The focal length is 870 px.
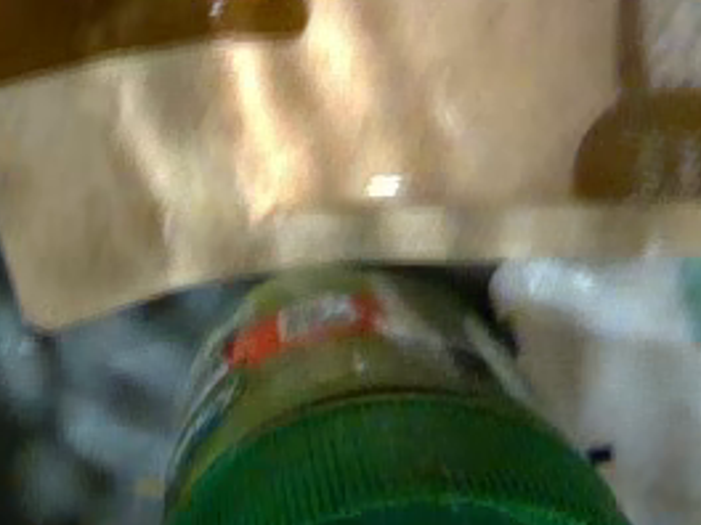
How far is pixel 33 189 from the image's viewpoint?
0.143 m

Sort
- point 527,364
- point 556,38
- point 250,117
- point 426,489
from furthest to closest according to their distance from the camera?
point 527,364, point 250,117, point 556,38, point 426,489

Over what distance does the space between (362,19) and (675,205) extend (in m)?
0.051

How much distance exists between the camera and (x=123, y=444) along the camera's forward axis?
0.595 feet

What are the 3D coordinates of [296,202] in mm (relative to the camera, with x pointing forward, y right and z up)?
(153, -10, 10)

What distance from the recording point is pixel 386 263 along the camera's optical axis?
0.521ft

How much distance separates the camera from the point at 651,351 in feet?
0.524

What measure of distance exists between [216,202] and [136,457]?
65 mm

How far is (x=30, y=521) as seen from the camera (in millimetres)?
177

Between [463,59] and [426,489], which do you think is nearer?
[426,489]

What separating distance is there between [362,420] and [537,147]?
0.050 m

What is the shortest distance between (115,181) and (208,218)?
0.018 meters

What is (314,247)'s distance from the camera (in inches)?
6.20

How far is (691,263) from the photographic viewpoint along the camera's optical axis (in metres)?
0.156

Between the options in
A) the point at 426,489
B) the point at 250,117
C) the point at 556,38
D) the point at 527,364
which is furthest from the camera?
the point at 527,364

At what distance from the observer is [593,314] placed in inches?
6.41

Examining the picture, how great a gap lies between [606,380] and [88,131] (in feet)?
0.331

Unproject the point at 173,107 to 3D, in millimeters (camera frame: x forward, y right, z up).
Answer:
(146, -30, 27)

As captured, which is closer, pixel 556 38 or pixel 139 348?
pixel 556 38

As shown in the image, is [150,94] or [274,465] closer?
[274,465]

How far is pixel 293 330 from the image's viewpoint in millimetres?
136

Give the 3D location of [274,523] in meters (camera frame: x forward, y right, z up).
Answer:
(0.098, -0.009, -0.030)
